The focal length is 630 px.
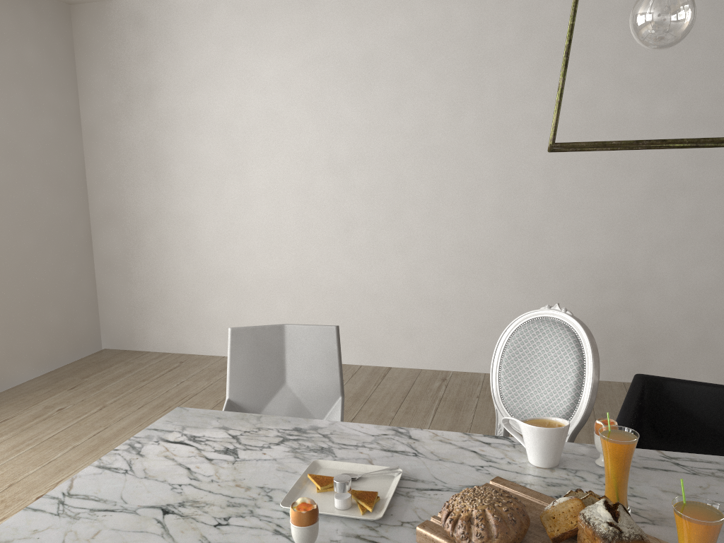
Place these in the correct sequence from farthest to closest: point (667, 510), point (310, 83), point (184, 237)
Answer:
point (184, 237) → point (310, 83) → point (667, 510)

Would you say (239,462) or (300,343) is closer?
(239,462)

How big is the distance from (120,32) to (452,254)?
261 centimetres

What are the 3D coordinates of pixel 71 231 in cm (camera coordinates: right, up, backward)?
(-197, 27, -425)

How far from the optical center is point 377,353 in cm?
399

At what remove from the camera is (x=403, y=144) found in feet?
12.2

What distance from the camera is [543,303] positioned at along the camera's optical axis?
3.66 metres

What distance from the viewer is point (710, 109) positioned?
3.27 meters

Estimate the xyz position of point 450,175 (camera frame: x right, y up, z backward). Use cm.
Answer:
(52, 56, -369)

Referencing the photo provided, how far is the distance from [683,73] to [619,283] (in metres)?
1.15

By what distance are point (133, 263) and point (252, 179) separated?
110 centimetres

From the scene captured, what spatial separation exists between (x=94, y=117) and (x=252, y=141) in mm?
1187

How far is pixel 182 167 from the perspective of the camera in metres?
4.16

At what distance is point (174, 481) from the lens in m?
1.37

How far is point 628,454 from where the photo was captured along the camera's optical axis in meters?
1.15

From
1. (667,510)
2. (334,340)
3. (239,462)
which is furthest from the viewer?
(334,340)

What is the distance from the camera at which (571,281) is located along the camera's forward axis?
11.8ft

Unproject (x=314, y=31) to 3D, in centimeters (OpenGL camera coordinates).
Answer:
(-28, 144, -377)

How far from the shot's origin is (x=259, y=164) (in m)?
4.00

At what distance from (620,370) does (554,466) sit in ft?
8.04

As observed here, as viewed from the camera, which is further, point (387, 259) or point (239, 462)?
point (387, 259)

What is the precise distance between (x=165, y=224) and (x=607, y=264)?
2825 mm
